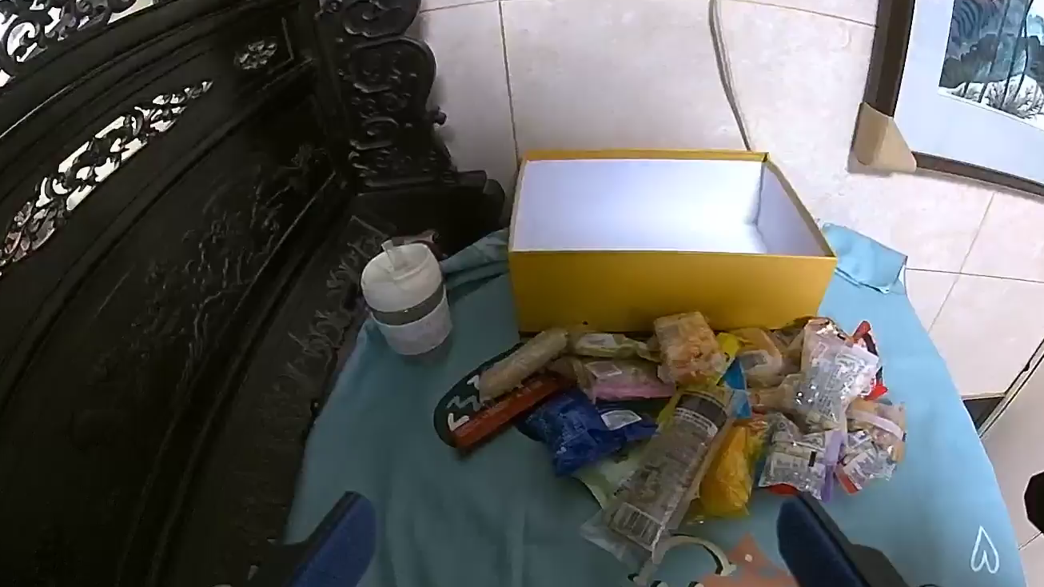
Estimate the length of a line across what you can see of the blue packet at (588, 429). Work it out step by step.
Actual span ~ 6.7 cm
Edges: (569, 390), (602, 458)
Span in pixels = sqrt((602 - 569)**2 + (458 - 390)**2) = 76 px
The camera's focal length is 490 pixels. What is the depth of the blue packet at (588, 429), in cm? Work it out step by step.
Distance from the camera = focal length * actual span / span in pixels = 490 * 6.7 / 76 = 43.2 cm
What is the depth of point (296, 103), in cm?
41.9
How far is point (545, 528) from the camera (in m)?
0.388
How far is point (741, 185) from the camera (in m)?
0.610
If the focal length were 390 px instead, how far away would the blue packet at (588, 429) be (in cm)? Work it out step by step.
Distance from the camera = focal length * actual span / span in pixels = 390 * 6.7 / 76 = 34.4 cm
